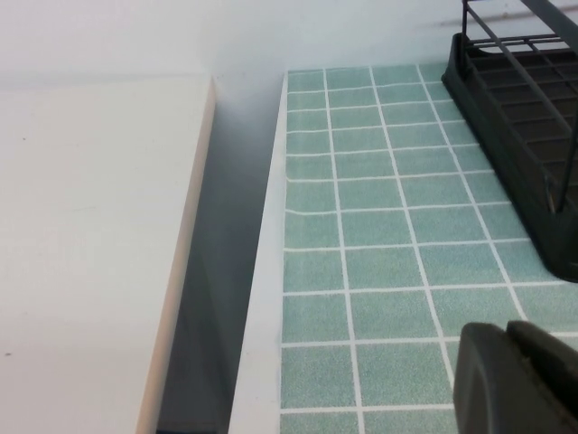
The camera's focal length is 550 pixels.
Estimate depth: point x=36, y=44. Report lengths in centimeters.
61.1 cm
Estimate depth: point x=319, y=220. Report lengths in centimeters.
39.9 cm
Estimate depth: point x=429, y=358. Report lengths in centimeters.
29.9 cm
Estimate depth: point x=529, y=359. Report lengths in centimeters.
9.6 cm
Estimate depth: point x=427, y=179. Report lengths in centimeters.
43.1 cm
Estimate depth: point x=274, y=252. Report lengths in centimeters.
37.6 cm
